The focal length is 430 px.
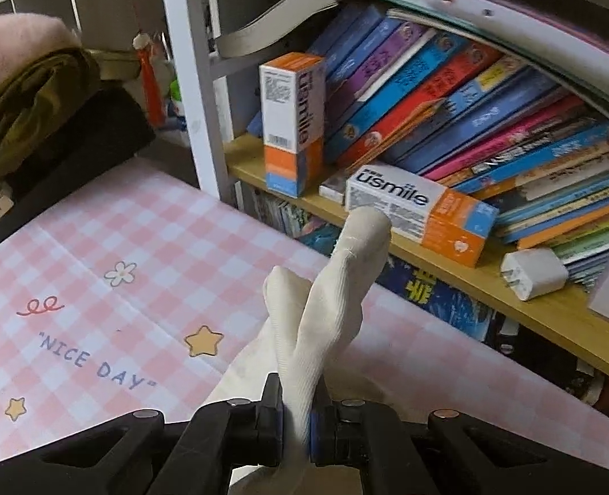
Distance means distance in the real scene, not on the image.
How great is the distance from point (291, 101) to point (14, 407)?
1.259ft

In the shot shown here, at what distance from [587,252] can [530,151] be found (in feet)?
0.358

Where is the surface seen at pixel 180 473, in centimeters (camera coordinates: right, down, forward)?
(-2.0, 3.6, 6.0)

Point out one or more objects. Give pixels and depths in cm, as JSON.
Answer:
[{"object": "tablecloth", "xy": [20, 267], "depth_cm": 44.5}, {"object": "white-and-orange carton", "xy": [415, 207], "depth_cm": 37.9}, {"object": "wooden bookshelf", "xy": [524, 301], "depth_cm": 34.6}]

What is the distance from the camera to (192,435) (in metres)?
0.075

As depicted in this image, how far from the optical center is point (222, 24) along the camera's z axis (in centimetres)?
43.2

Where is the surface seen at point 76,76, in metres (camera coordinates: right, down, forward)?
(-0.277, -0.216, 0.443)

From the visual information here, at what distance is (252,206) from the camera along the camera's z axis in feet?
1.789

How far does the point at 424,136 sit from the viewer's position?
1.284 feet

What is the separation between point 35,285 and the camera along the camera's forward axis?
16.67 inches

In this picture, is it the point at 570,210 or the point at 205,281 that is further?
the point at 205,281

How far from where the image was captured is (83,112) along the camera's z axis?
0.560 metres

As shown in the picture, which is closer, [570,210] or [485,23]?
[485,23]

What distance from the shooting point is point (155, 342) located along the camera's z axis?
0.368 metres

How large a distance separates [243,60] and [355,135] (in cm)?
15.3

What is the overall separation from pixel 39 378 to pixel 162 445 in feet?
1.149

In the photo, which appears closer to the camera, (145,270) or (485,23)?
(485,23)

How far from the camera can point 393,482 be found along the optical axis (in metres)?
0.059
